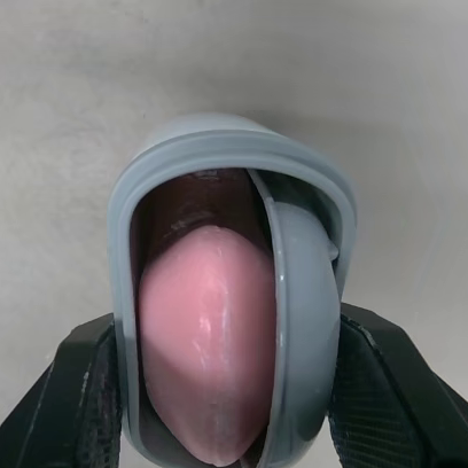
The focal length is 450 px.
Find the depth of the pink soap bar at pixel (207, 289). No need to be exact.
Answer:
about 3 in
